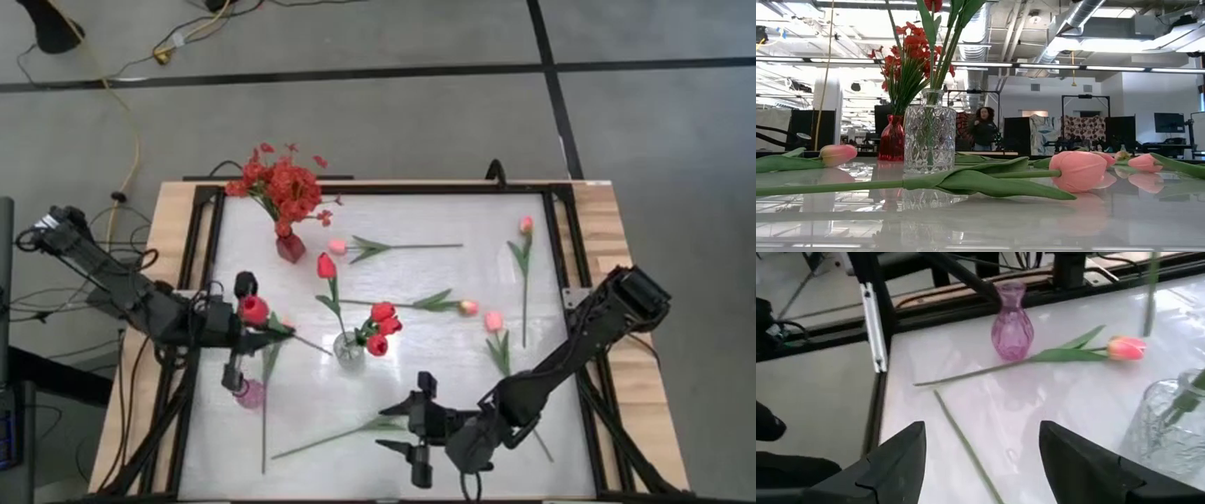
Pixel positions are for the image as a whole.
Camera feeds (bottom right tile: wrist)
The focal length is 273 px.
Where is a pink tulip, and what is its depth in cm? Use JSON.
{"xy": [1124, 348], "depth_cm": 35.9}
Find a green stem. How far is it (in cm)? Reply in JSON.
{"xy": [971, 454], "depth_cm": 31.1}
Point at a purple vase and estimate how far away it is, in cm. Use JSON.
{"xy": [1012, 323], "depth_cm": 37.7}
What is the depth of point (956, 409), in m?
0.364
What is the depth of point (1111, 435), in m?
0.301
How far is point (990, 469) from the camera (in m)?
0.293
